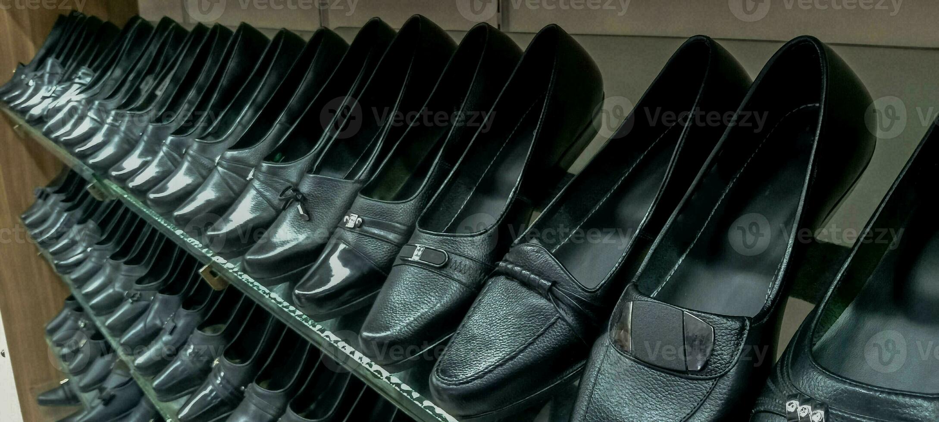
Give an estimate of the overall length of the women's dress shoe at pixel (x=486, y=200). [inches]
approx. 9.6 inches
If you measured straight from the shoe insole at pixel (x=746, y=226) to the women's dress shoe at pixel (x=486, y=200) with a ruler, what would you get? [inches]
approx. 7.6 inches
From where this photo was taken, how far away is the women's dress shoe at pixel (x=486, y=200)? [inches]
approx. 26.2 inches
